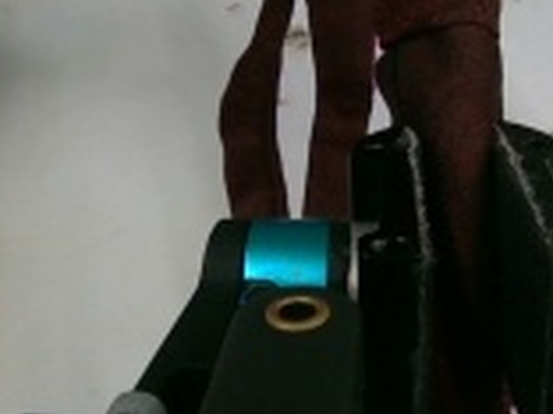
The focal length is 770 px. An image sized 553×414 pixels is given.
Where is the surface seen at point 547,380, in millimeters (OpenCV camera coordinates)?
(27, 17, 75)

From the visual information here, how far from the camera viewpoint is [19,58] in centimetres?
45.5

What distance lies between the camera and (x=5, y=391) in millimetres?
298

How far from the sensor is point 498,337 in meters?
0.089

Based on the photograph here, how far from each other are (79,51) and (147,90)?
63 millimetres

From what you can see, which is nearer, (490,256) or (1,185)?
(490,256)

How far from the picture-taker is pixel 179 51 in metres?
0.431

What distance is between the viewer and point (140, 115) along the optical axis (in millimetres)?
398

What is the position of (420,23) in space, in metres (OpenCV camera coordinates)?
(0.016, -0.020, 0.082)

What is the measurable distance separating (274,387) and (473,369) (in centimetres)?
4.0

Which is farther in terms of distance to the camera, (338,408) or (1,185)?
(1,185)

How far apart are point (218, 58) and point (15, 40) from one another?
130 mm

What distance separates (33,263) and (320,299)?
0.290 m

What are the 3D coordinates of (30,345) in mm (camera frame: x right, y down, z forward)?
(-92, 52, 310)

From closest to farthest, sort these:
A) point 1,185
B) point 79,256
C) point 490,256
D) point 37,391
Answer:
point 490,256 → point 37,391 → point 79,256 → point 1,185

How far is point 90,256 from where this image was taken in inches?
13.23

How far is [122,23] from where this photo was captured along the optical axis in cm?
46.3

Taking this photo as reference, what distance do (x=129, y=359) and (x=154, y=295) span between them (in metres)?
0.029

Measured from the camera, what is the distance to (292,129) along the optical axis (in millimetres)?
367

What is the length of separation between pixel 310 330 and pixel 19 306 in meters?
0.281

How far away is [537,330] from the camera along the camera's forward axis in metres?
0.076

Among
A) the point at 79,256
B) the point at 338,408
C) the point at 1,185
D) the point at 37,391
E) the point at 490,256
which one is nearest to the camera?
the point at 338,408

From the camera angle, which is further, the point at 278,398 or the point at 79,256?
the point at 79,256
